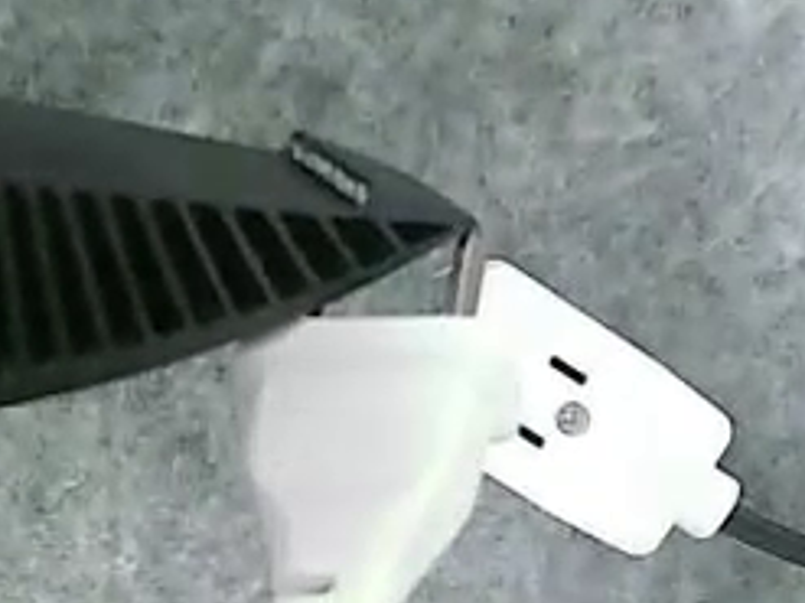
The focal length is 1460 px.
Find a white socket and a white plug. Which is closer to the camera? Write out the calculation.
White socket: pixel (611, 435), depth: about 23.7 cm
White plug: pixel (363, 454), depth: about 12.0 cm
Depths: 12.0 < 23.7
Closer: white plug
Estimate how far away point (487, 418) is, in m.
0.124
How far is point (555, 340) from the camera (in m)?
0.232
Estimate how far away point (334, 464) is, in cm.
12.0
